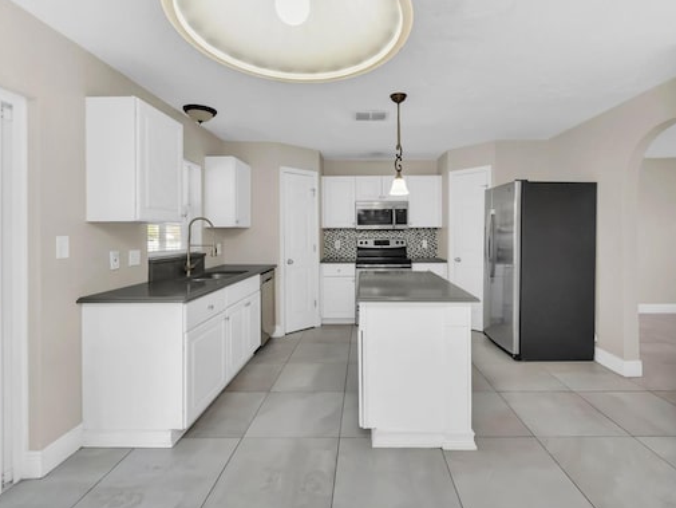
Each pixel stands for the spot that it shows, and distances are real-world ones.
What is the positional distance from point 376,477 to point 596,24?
2782mm

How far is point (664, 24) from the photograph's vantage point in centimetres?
182

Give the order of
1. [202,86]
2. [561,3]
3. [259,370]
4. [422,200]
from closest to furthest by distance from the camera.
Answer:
[561,3]
[202,86]
[259,370]
[422,200]

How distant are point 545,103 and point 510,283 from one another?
5.74ft

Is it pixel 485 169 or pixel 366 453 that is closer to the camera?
pixel 366 453

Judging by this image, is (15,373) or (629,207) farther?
(629,207)

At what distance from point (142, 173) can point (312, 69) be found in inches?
68.6

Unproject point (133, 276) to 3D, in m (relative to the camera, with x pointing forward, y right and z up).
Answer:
(2.83, -1.53, -0.17)

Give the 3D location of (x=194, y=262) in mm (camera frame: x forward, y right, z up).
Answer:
(3699, -1414, -73)

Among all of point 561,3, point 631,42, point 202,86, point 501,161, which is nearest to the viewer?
point 561,3

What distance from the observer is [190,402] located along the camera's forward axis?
237 centimetres

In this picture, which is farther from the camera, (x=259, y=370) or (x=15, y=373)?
(x=259, y=370)

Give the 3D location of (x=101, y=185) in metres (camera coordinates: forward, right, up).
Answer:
(2.37, -1.48, 0.44)

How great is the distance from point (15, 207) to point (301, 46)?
1.89 m

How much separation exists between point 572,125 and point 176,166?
12.8 feet

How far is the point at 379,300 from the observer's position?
2.13m

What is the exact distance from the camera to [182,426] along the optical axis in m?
2.31

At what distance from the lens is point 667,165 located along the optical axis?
5072 millimetres

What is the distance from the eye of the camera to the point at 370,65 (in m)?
1.02

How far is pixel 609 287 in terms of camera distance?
3244 millimetres

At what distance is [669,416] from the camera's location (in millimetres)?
2382

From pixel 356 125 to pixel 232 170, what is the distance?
1.45 meters

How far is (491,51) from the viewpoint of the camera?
216cm
